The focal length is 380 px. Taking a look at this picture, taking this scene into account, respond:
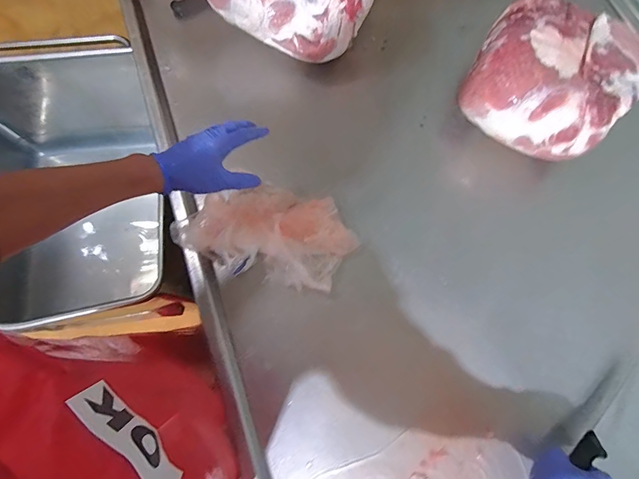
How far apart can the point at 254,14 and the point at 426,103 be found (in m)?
0.39

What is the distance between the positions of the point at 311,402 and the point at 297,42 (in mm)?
674

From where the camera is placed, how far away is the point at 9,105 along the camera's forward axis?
112.8 cm

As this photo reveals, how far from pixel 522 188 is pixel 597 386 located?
40.7cm

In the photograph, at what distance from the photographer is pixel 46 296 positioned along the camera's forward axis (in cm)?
124.3

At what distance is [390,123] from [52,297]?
3.876 feet

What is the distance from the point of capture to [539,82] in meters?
0.62

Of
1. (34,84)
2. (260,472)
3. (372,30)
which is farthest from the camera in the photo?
(34,84)

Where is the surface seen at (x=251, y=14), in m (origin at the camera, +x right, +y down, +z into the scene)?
(-0.130, -0.430, 0.729)

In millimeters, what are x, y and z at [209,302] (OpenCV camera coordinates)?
(-196, 112, 686)

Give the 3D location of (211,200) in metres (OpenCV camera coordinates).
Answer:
(-0.196, -0.072, 0.702)

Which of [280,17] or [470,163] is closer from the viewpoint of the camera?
[280,17]

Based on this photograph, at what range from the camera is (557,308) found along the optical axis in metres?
0.74

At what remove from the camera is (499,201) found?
32.34 inches

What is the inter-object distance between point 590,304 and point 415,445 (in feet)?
1.44

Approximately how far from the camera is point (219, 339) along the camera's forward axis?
66.6 cm

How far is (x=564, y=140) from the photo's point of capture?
25.48 inches

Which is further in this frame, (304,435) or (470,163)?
(470,163)

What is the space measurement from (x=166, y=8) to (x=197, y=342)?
0.78 metres

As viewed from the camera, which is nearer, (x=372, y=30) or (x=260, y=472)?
(x=260, y=472)

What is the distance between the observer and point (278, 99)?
87.2cm

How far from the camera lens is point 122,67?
105.6 cm

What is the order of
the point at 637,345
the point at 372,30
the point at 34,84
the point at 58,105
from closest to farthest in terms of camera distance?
the point at 637,345 → the point at 372,30 → the point at 34,84 → the point at 58,105
